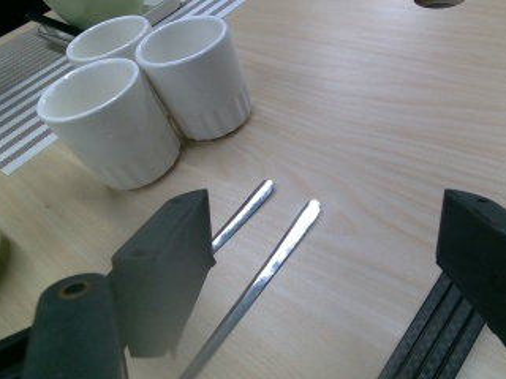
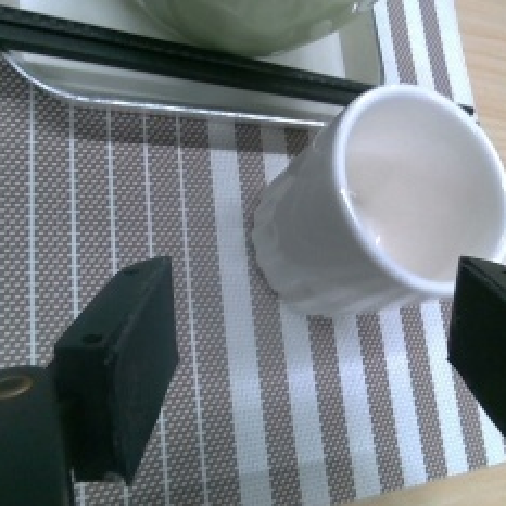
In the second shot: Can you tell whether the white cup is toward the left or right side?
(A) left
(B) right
B

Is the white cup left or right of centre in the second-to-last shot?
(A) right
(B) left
B

